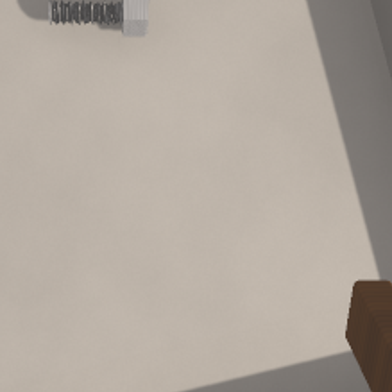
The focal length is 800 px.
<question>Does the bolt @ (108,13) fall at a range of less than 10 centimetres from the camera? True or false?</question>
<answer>false</answer>
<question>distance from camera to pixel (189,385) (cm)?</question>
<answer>Its depth is about 25.0 centimetres.</answer>
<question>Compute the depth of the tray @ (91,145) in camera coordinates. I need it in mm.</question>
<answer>I'd say 251 millimetres.</answer>
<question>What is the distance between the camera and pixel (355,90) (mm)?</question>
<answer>It's 263 millimetres away.</answer>
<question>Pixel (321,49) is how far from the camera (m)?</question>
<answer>Close to 0.262 metres.</answer>
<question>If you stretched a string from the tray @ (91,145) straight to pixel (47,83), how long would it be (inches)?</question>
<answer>I'd say 1.0 inches.</answer>
